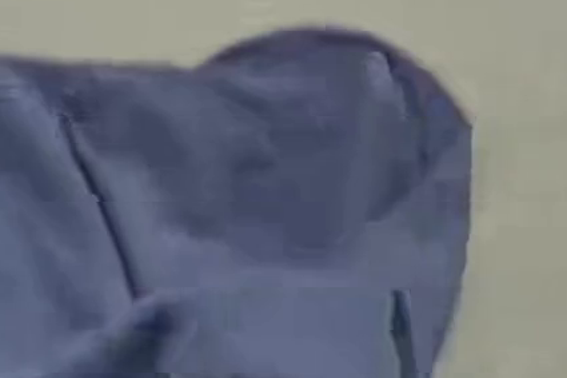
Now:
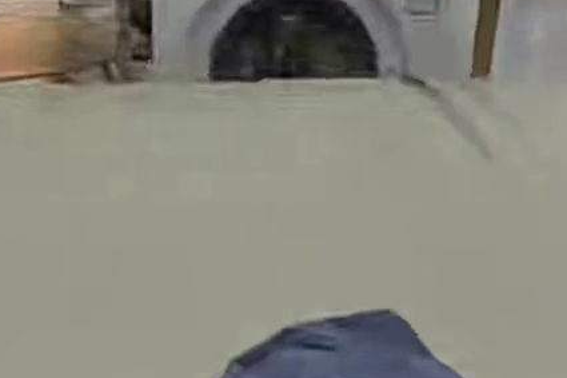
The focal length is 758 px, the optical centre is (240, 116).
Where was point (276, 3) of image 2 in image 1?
out of view
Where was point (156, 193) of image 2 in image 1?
out of view
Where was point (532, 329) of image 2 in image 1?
[536, 81]
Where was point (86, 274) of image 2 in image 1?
[70, 33]
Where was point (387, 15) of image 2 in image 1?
out of view
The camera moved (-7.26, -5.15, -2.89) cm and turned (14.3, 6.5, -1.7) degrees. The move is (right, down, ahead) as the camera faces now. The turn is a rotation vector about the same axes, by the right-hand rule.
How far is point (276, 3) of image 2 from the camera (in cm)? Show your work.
In image 1: out of view, so can't triangulate
Depth ≈ 153.1 cm
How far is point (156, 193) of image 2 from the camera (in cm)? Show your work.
In image 1: out of view, so can't triangulate
Depth ≈ 73.2 cm
